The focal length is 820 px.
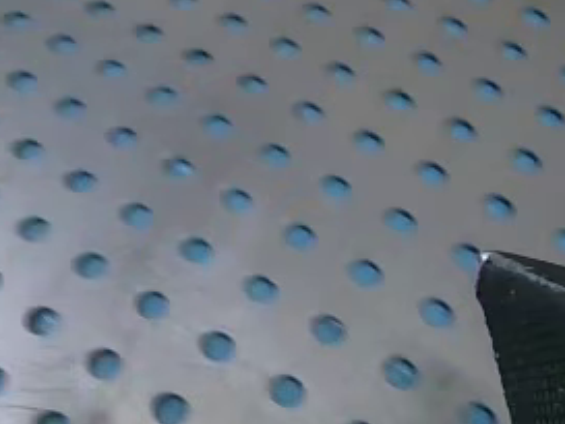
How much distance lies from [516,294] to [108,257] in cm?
8.6

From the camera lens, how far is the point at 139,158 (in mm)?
177

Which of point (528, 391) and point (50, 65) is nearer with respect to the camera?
point (528, 391)

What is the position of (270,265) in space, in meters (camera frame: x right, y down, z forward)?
(-0.003, 0.011, 0.167)

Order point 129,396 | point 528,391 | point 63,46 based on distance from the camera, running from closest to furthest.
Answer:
point 528,391
point 129,396
point 63,46

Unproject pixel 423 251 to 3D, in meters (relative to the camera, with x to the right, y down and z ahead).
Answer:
(0.027, 0.008, 0.173)

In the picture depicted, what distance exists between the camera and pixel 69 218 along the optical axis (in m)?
0.166

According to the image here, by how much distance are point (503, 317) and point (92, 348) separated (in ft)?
0.256

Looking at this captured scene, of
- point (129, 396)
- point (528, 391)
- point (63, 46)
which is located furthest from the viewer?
point (63, 46)

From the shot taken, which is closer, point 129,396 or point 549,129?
point 129,396

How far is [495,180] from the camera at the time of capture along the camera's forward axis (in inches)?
7.33

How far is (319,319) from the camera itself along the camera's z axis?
0.162m

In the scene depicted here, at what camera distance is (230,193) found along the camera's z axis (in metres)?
0.176

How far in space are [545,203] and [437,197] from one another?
22mm

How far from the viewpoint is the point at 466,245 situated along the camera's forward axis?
0.577ft

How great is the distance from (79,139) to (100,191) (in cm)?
1.5

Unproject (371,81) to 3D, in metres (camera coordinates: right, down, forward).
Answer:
(0.020, -0.031, 0.198)

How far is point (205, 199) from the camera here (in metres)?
0.174

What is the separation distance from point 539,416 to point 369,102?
0.358ft

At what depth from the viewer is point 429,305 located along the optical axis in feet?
0.552

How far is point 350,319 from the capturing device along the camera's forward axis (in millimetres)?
163

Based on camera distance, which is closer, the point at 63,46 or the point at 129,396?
the point at 129,396
